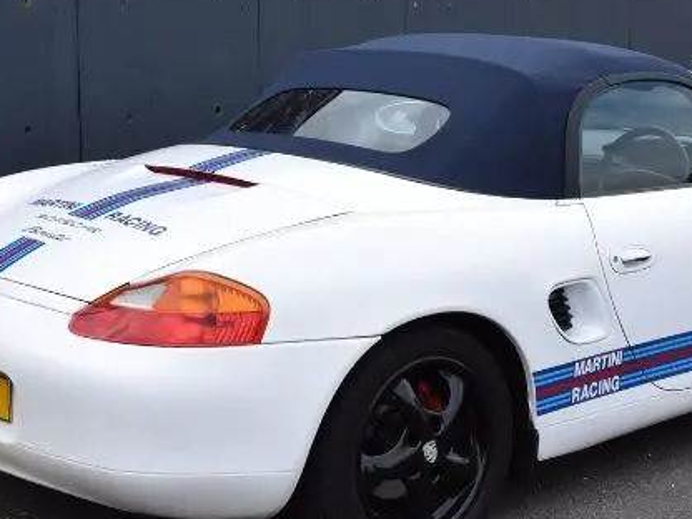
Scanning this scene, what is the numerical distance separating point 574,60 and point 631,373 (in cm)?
102

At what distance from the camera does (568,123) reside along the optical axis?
4907mm

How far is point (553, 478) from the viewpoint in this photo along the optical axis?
520cm

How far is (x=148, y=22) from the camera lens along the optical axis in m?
7.40

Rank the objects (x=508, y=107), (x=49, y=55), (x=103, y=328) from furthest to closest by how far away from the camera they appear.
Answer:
(x=49, y=55) → (x=508, y=107) → (x=103, y=328)

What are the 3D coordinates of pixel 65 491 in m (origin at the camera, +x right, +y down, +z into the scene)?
(-0.72, 0.59, 4.13)

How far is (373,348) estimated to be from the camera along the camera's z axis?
417 centimetres

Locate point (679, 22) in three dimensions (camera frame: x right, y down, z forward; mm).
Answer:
(2227, -1583, 10708)

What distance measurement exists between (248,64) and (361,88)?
2.77 m

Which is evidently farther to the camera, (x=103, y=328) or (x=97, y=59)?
(x=97, y=59)

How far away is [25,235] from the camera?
4531 millimetres

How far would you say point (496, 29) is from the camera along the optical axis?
935 centimetres

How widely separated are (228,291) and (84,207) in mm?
825

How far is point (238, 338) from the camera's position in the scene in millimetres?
3956

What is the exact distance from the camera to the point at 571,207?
188 inches

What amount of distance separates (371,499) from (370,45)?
183 centimetres

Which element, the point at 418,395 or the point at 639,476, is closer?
the point at 418,395

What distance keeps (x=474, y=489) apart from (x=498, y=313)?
0.51 meters

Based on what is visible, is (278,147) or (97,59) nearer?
(278,147)

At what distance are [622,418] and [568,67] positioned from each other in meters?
1.11

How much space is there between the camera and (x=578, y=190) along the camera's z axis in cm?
486

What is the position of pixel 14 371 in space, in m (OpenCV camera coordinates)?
(-0.84, 0.28, 4.08)

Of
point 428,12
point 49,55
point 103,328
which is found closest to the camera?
point 103,328
